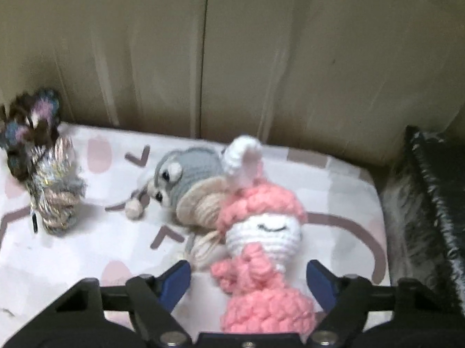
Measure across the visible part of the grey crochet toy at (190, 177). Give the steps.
True size ≈ 5.3 cm
Edges: (176, 216), (202, 146)
Apparent size = √((202 − 176)² + (216 − 146)²) = 75 px
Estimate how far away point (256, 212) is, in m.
0.14
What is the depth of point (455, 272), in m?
0.12
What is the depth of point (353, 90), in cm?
19.9
